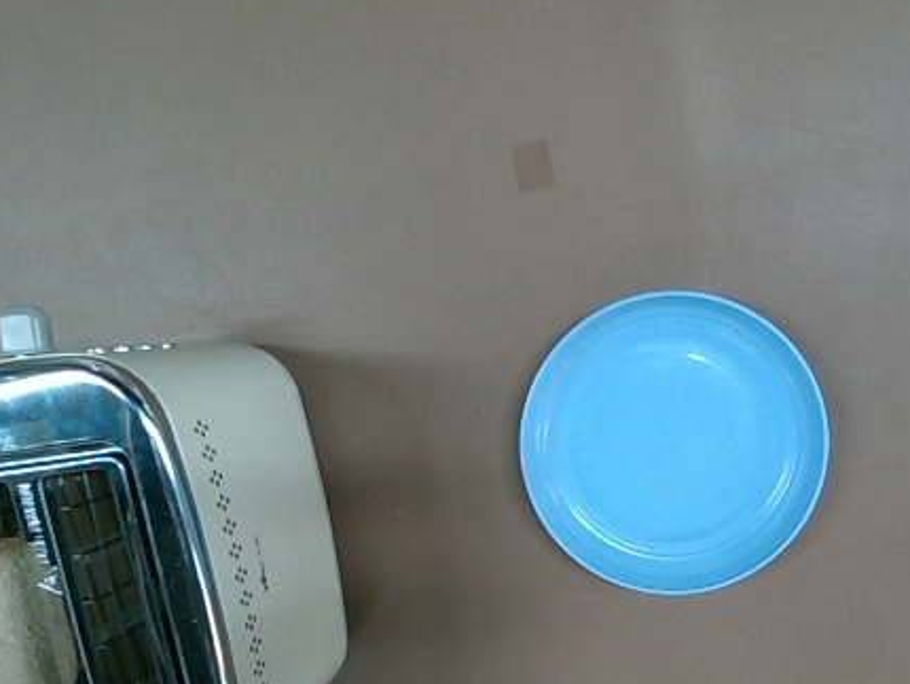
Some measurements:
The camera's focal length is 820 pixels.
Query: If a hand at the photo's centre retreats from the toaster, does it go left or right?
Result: Right
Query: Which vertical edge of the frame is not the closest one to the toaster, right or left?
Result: Right
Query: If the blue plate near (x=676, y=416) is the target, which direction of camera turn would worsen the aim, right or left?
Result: Left
